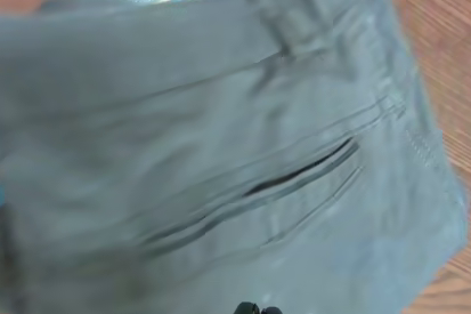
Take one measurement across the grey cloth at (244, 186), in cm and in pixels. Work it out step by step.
Physical size: about 35.2 cm
Opposite edges: (6, 207), (450, 168)
Size in the image = sqrt((450 - 6)^2 + (207 - 168)^2) = 446 px
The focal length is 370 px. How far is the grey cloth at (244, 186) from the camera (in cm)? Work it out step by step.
Depth = focal length * physical size / size in the image = 370 * 35.2 / 446 = 29.2 cm
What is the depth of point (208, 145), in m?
0.273
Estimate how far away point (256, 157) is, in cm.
28.4
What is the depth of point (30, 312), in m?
0.249
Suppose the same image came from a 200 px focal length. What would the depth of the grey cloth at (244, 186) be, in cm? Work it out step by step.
Depth = focal length * physical size / size in the image = 200 * 35.2 / 446 = 15.8 cm
